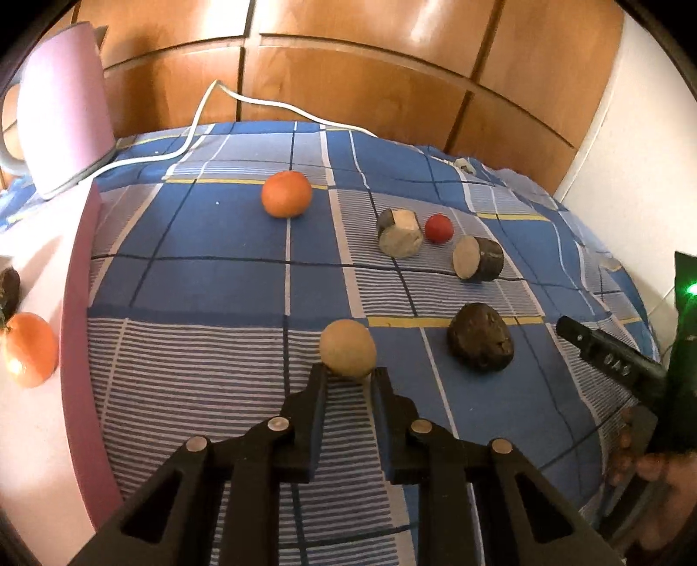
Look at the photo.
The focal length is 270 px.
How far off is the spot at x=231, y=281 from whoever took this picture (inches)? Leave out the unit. 5.7
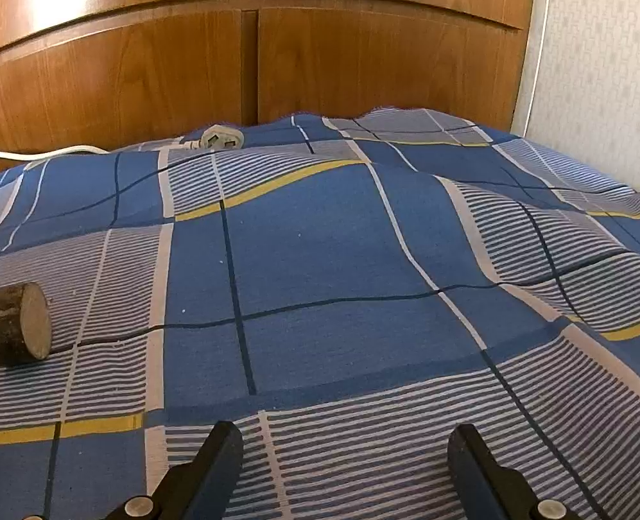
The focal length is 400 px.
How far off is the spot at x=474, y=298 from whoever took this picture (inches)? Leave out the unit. 7.0
